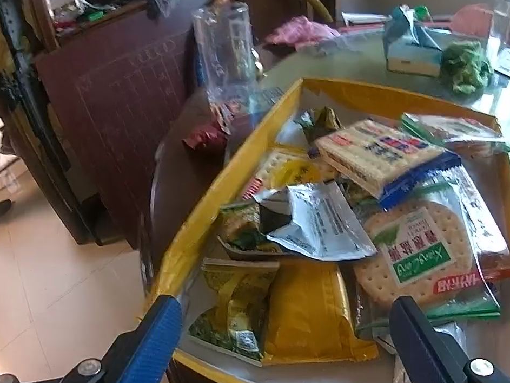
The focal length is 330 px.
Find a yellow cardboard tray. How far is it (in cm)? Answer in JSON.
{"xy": [371, 99], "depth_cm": 34.9}
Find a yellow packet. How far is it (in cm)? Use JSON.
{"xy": [309, 309], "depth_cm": 18.6}
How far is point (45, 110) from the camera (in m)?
0.91
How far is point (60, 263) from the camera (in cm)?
120.5
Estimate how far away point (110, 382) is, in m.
0.06
